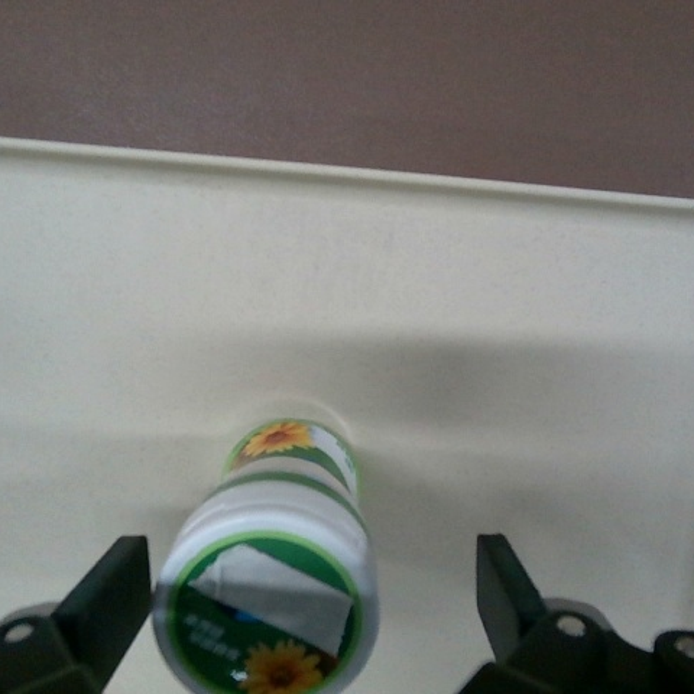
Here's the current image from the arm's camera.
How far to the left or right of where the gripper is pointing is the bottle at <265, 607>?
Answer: About 0.4 inches left, I think.
